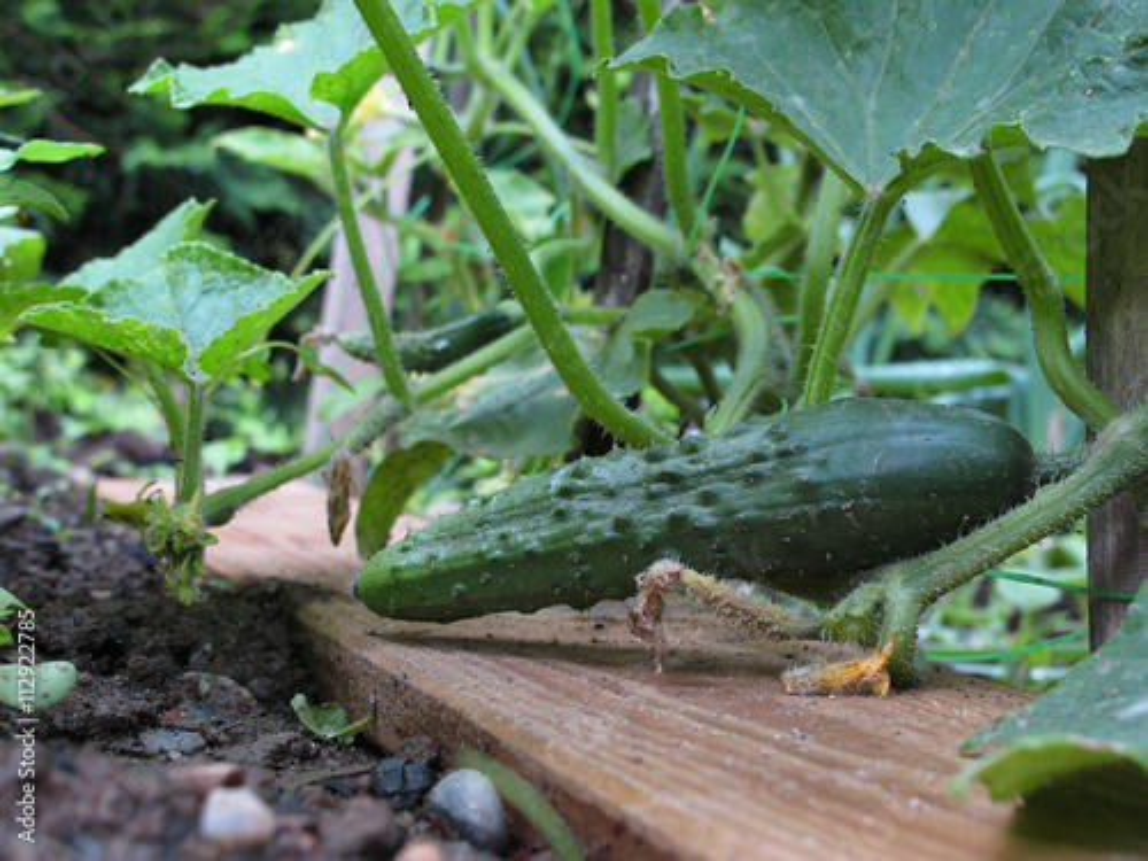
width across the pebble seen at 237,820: 0.5 in
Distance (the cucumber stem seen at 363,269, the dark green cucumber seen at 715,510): 5.1 in
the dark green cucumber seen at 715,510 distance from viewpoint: 15.3 in
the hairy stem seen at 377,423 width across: 0.3 in
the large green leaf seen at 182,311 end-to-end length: 3.2 in
